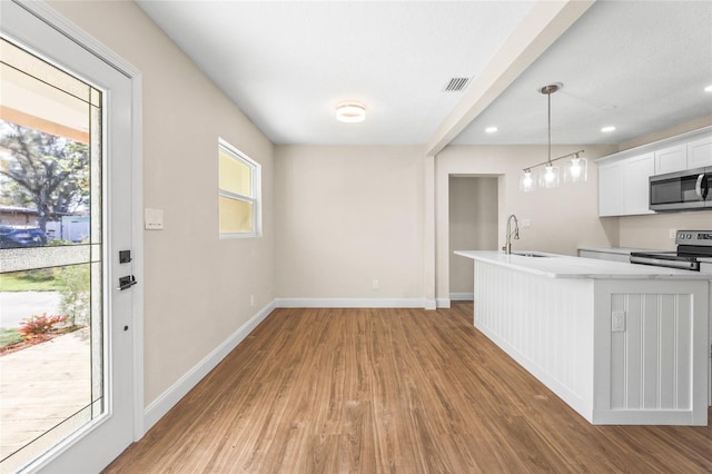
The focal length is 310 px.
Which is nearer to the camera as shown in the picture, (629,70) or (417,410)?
(417,410)

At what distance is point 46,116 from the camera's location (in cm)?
136

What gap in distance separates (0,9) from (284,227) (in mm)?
3944

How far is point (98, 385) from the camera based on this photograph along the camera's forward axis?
1.61 m

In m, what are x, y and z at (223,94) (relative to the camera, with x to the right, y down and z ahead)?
(-1.29, -1.39, 3.04)

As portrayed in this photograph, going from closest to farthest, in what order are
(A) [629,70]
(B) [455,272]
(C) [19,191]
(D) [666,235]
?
(C) [19,191]
(A) [629,70]
(D) [666,235]
(B) [455,272]

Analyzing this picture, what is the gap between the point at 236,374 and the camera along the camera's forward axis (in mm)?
2682

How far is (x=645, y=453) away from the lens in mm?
1731

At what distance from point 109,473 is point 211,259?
1.61 metres

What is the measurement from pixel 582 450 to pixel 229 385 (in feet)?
7.87

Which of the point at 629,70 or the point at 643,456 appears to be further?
the point at 629,70

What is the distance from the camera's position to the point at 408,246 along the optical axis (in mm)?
5008

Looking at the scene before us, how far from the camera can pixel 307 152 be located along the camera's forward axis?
499 centimetres

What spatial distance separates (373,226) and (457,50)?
9.80 feet

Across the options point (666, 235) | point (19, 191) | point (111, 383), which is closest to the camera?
point (19, 191)

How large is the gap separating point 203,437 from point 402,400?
1315 millimetres

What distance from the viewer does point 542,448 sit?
177 cm

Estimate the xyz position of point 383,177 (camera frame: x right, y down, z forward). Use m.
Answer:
(0.44, -0.95, 5.00)

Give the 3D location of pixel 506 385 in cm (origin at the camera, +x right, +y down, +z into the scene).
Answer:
(121, 119, 250)

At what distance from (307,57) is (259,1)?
2.01ft

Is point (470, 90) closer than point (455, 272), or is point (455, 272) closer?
point (470, 90)

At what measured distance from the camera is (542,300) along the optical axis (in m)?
2.58

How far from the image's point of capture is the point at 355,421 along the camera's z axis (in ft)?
6.63
